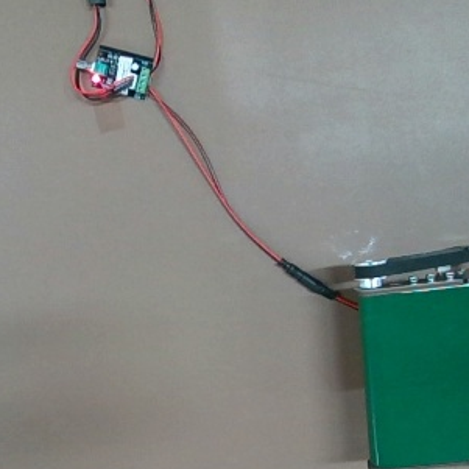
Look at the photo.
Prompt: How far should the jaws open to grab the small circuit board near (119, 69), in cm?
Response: About 3.4 centimetres across.

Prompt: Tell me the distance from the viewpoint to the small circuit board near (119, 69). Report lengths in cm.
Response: Roughly 51.7 centimetres from the viewpoint.

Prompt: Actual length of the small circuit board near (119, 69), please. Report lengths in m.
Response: My estimate is 0.049 metres.

